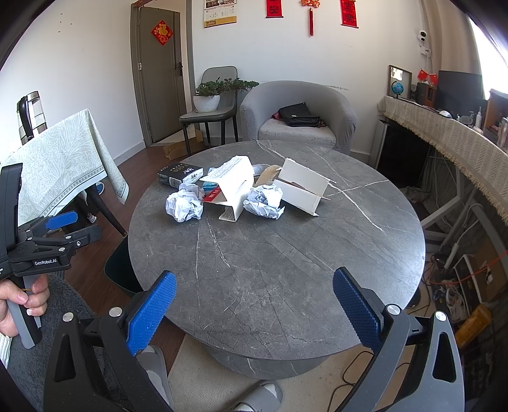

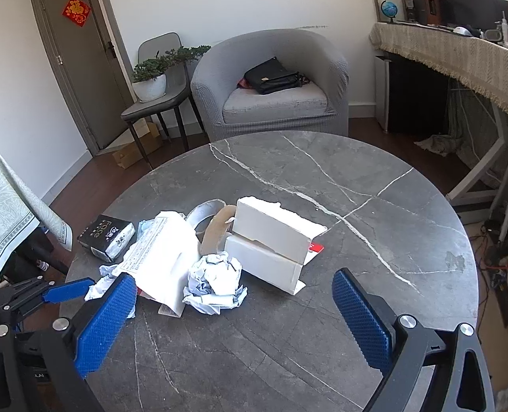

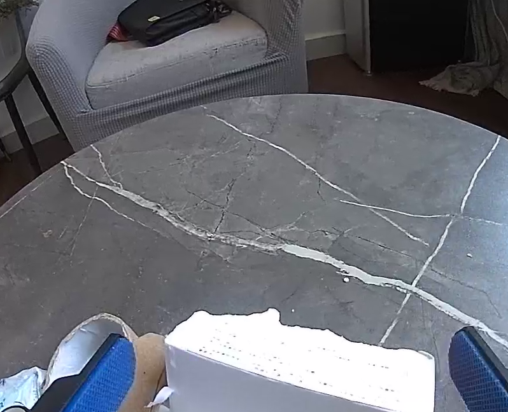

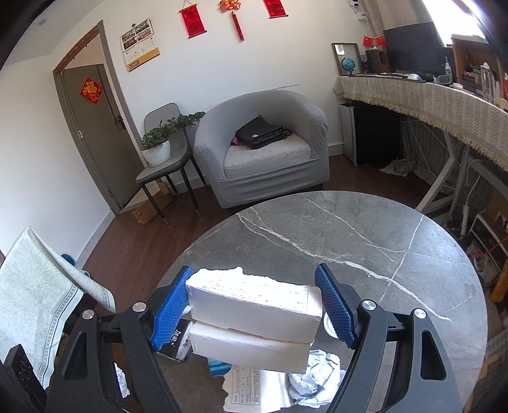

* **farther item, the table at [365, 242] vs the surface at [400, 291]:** the table at [365, 242]
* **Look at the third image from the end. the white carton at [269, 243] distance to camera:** 19.4 cm
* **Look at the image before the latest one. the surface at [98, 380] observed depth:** 8.8 cm
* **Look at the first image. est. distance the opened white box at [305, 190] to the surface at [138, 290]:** 70.4 cm
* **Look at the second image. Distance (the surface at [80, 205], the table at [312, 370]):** 177.5 cm
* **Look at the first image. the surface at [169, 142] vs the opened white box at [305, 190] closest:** the opened white box at [305, 190]
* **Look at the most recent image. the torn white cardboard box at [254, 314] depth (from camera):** 9.0 cm
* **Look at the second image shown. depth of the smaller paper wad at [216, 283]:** 17.6 cm
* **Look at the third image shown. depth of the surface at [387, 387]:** 8.8 cm
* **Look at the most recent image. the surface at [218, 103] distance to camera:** 132.4 cm
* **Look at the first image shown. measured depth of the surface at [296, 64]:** 123.8 cm
